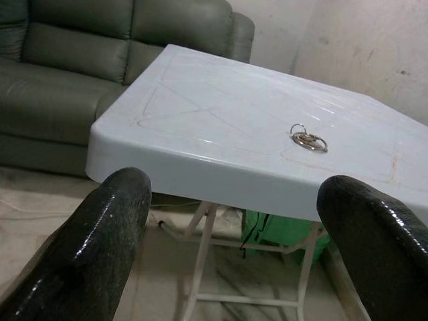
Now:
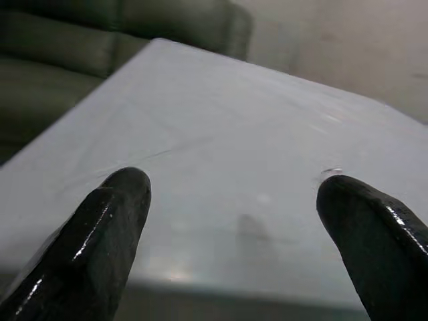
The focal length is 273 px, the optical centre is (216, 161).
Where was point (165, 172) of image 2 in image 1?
[192, 121]
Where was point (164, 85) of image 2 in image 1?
[182, 77]
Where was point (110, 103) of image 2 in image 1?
[148, 85]
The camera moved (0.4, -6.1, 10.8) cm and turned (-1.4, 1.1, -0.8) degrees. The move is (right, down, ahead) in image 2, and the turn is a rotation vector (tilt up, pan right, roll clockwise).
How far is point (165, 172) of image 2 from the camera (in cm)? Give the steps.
In image 1: (192, 121)
Lens distortion: small
Corrected for the turn = (192, 121) rotated by (1.4, -1.1, 0.8) degrees = (187, 114)
Parallax in y = 114 - 172 = -58 px
Pixels from centre = 114 - 161 = -47 px
Depth = (focal length * move down - pixels from centre * move ahead) / parallax = (273 * (-6.1) - (-47) * 10.8) / (-58) = (-1665.3 - (-507.6)) / (-58) = -1157.7 / (-58) = 20.0 cm
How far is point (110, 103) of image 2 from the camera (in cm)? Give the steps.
In image 1: (148, 85)
Lens distortion: small
Corrected for the turn = (148, 85) rotated by (1.4, -1.1, 0.8) degrees = (143, 76)
Parallax in x = 143 - 110 = 33 px
Pixels from centre = 143 - 216 = -73 px
Depth = (focal length * move right - pixels from centre * move ahead) / parallax = (273 * 0.4 - (-73) * 10.8) / 33 = (109.2 - (-788.4)) / 33 = 897.6 / 33 = 27.2 cm
